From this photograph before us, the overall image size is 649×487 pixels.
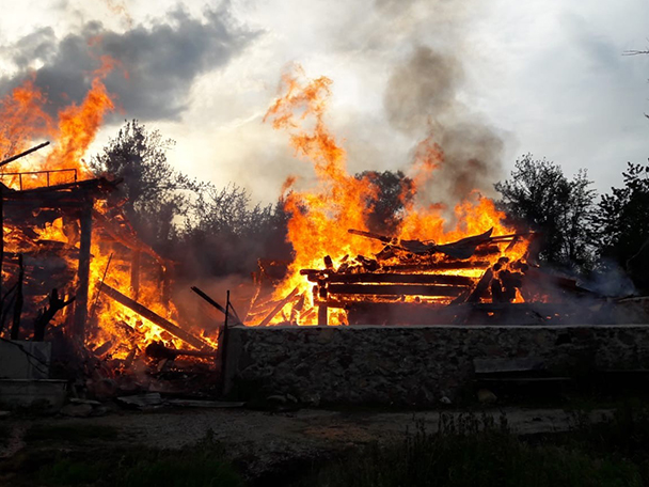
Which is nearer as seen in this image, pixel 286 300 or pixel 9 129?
pixel 286 300

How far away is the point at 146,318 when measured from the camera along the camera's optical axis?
17.6 metres

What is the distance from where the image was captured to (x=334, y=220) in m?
22.3

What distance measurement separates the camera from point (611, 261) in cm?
2814

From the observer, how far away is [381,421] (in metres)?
9.15

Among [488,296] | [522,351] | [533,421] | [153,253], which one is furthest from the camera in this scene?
[153,253]

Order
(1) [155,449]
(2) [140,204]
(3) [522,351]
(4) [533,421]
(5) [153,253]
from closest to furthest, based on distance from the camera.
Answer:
(1) [155,449], (4) [533,421], (3) [522,351], (5) [153,253], (2) [140,204]

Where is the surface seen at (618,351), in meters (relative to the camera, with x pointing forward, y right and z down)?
(11.13, 5.43, 2.00)

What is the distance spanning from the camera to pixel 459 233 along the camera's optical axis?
2111cm

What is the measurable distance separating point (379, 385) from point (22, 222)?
11.3 metres

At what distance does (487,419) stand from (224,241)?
28.6 m

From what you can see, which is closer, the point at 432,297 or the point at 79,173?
the point at 432,297

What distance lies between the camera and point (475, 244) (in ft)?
57.0

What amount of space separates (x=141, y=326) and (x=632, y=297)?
14.6 m

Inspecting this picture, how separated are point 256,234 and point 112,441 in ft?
109

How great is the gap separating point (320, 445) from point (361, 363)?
12.3 feet

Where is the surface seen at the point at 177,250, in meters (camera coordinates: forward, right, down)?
(29.92, -7.33, 0.35)

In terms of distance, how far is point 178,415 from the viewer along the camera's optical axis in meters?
9.43

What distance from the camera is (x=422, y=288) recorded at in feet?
54.7

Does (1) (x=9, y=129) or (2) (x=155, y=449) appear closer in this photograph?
(2) (x=155, y=449)

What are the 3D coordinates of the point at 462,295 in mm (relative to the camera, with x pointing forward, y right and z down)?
(16503, 3791, 1420)

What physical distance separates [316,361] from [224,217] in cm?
3206

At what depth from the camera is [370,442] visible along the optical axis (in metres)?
7.26
